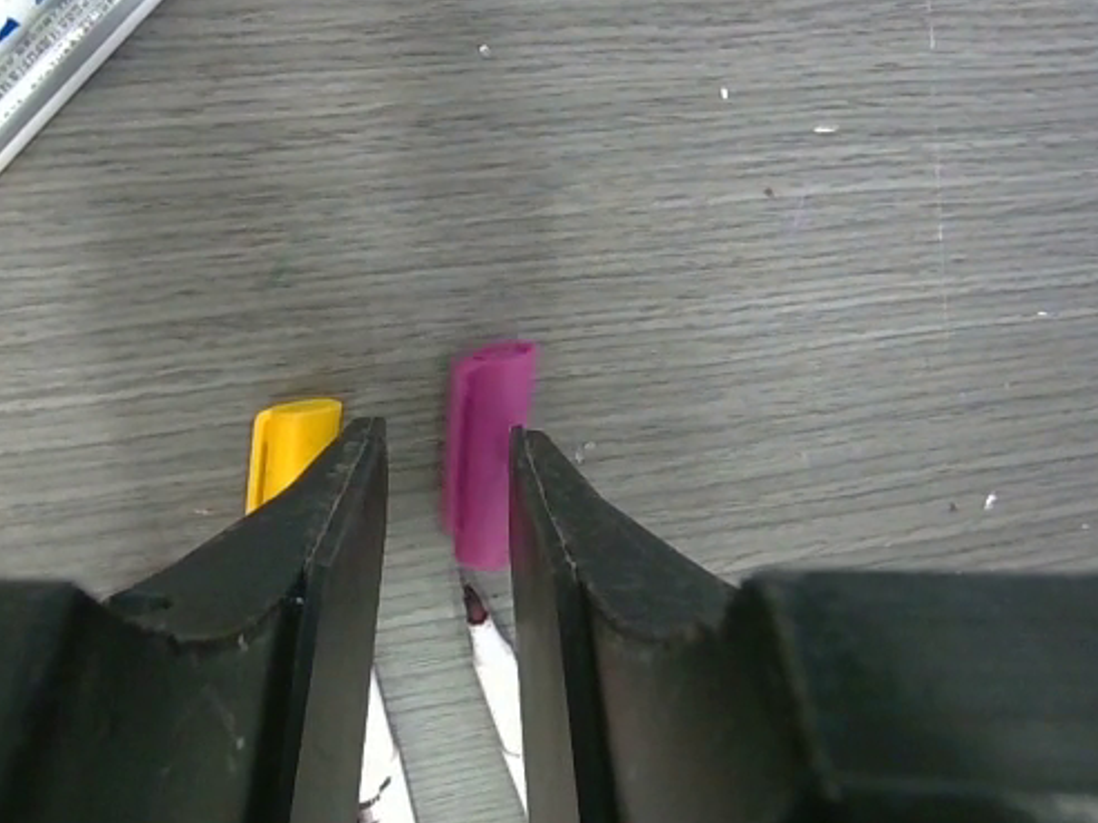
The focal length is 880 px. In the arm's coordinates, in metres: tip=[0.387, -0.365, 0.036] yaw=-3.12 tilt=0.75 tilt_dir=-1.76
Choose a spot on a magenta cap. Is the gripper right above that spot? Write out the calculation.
Magenta cap: pixel (492, 382)
Where the gripper would land: (428, 421)
Error right in the picture ≈ 0.011 m
Error up in the picture ≈ 0.009 m
Picture right, in the arm's axes = (cos(yaw), sin(yaw)) = (cos(-3.12), sin(-3.12)) = (-1.000, -0.022)
Picture up, in the arm's axes = (-sin(yaw), cos(yaw)) = (0.022, -1.000)
Move = error right × picture right + error up × picture up = 0.011 × (-1.000, -0.022) + 0.009 × (0.022, -1.000) = (-0.011, -0.009) m
New position = tip + move = (0.387, -0.365) + (-0.011, -0.009) = (0.376, -0.374) m
Length of the move = √((-0.011)² + (-0.009)²) = 0.014 m
Lined up (within 0.02 m)? 0.014 < 0.02, so yes
